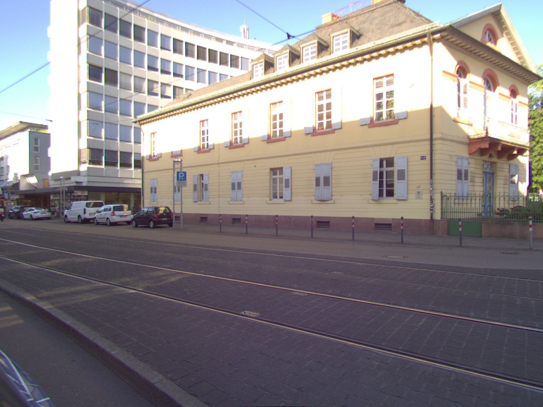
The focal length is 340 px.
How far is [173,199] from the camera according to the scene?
92.8ft

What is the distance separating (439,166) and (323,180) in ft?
19.6

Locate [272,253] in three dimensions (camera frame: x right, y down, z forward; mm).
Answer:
(41, 1419, 9833)

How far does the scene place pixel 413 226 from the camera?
15.6 m

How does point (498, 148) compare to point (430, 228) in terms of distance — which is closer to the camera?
point (430, 228)

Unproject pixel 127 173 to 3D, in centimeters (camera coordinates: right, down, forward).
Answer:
(-1810, -371, 4324)

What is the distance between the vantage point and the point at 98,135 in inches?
1612

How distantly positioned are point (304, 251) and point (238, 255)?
8.47ft

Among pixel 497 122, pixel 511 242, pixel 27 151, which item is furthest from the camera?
pixel 27 151

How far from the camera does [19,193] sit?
47.2 meters

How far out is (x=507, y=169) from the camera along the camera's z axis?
18.4 metres

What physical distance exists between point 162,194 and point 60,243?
657 inches

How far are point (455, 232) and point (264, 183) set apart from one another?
11.4m

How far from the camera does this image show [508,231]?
13.2 meters

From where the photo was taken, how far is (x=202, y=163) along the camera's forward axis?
84.3 feet

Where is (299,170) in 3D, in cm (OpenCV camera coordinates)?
(167, -187, 1992)

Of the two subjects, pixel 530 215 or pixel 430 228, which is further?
pixel 430 228

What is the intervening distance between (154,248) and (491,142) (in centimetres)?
1607

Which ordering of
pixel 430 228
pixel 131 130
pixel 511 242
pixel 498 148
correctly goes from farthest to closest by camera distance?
pixel 131 130 → pixel 498 148 → pixel 430 228 → pixel 511 242

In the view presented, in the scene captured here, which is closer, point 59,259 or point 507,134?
point 59,259

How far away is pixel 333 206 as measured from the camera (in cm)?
1841

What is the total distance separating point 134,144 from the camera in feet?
144

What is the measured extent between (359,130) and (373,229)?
198 inches
